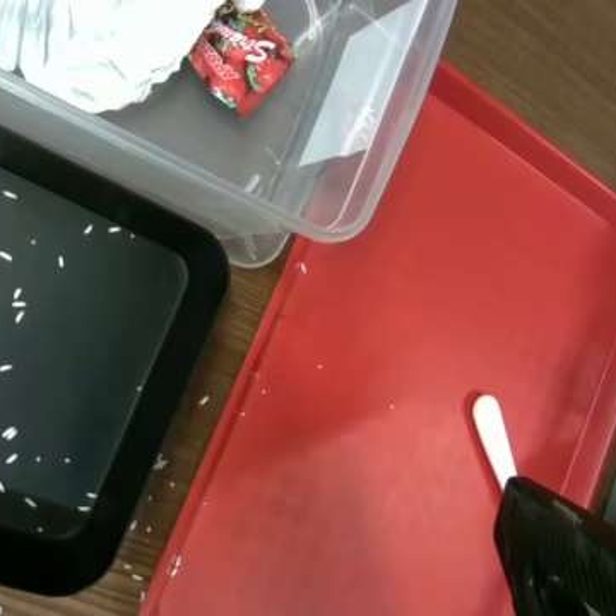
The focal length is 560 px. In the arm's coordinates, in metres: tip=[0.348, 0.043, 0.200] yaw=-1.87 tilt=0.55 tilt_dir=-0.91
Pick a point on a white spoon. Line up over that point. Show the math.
White spoon: at (488, 409)
Where the gripper would land: (99, 367)
Error right in the image ≈ 0.257 m
Error up in the image ≈ -0.035 m
Image right, in the arm's axes = (cos(yaw), sin(yaw)) = (cos(-1.87), sin(-1.87)) = (-0.295, -0.956)
Image up, in the arm's axes = (-sin(yaw), cos(yaw)) = (0.956, -0.295)
Move = error right × image right + error up × image up = 0.257 × (-0.295, -0.956) + (-0.035) × (0.956, -0.295) = (-0.109, -0.235) m
New position = tip + move = (0.348, 0.043) + (-0.109, -0.235) = (0.239, -0.192) m
Distance to move = √((-0.109)² + (-0.235)²) = 0.259 m
Lined up to begin with (within 0.02 m)? 0.259 ≥ 0.02, so no
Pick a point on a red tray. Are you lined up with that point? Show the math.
Red tray: at (491, 291)
Where the gripper would land: (99, 367)
Error right in the image ≈ 0.264 m
Error up in the image ≈ 0.045 m
Image right, in the arm's axes = (cos(yaw), sin(yaw)) = (cos(-1.87), sin(-1.87)) = (-0.295, -0.956)
Image up, in the arm's axes = (-sin(yaw), cos(yaw)) = (0.956, -0.295)
Move = error right × image right + error up × image up = 0.264 × (-0.295, -0.956) + 0.045 × (0.956, -0.295) = (-0.035, -0.266) m
New position = tip + move = (0.348, 0.043) + (-0.035, -0.266) = (0.313, -0.223) m
Distance to move = √((-0.035)² + (-0.266)²) = 0.268 m
Lined up (within 0.02 m)? 0.268 ≥ 0.02, so no
